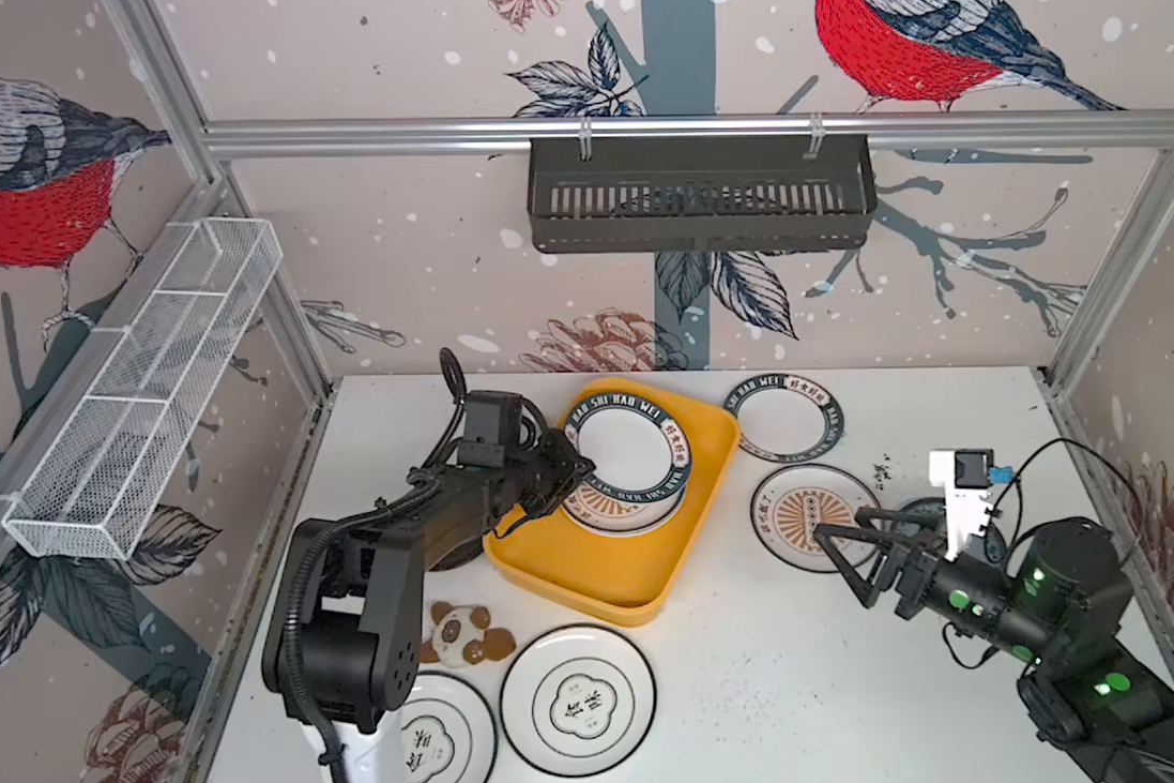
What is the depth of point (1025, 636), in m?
0.606
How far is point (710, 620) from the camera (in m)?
0.962
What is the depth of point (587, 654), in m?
0.924
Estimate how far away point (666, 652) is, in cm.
93.9
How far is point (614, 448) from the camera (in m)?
1.100
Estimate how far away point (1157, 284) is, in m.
1.083
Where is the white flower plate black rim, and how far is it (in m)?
(578, 699), 0.894 m
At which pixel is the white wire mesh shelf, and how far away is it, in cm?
(227, 262), 93.9 cm
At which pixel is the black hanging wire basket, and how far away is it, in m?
(813, 191), 0.954 m
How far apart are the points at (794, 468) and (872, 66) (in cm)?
51.5
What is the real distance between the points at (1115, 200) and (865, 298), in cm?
34.2
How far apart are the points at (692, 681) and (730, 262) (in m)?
0.587
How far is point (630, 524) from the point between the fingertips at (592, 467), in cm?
9.1
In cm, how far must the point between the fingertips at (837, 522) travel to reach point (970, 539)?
11.5
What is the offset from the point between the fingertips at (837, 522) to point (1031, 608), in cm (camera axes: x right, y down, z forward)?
11.2, 5.1, -13.5
